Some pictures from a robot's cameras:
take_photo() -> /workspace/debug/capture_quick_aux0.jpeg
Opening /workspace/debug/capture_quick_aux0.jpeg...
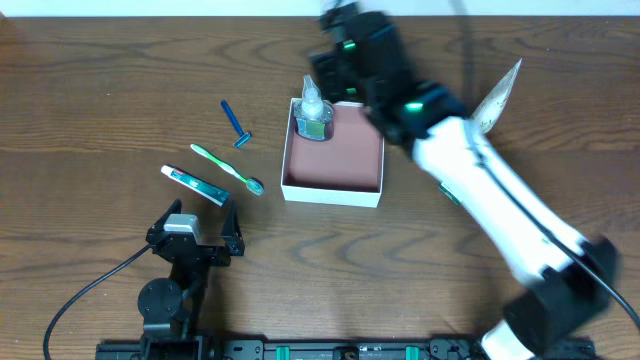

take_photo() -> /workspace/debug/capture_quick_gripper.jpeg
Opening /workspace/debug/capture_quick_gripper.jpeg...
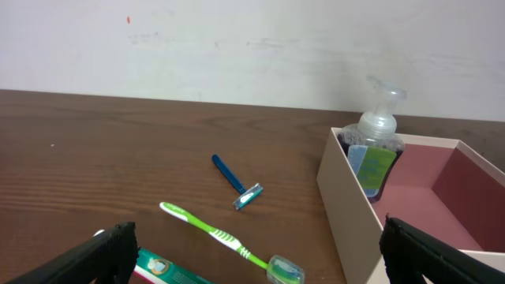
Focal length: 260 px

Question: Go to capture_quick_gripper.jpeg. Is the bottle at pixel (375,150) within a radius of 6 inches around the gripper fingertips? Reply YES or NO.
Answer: NO

